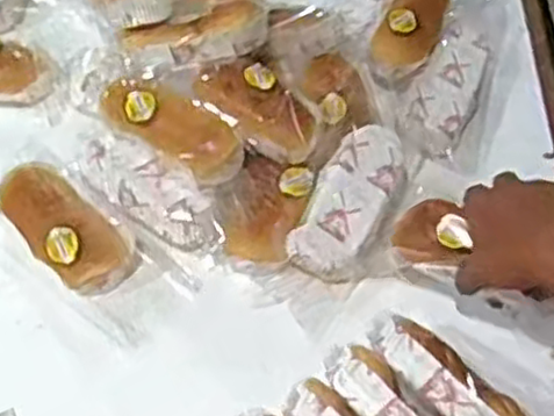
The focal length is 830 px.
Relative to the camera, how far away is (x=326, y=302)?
730mm

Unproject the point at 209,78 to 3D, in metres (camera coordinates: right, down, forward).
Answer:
(-0.059, -0.119, 0.770)

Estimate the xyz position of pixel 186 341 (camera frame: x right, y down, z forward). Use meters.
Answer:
(-0.076, 0.114, 0.727)

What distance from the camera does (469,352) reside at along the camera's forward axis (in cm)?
70.3

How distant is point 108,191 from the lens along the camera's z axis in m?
0.765

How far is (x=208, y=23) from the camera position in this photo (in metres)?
0.786

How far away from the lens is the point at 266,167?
2.383 ft

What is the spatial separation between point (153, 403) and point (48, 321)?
113 millimetres

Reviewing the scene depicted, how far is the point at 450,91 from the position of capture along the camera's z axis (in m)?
0.819

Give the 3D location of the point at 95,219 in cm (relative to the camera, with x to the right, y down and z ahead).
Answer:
(-15.5, 0.9, 74.2)

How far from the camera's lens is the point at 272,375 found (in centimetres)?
72.7

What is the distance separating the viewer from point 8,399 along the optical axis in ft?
2.280

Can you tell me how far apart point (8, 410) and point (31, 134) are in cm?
28.1

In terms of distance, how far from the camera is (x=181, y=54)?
793 millimetres
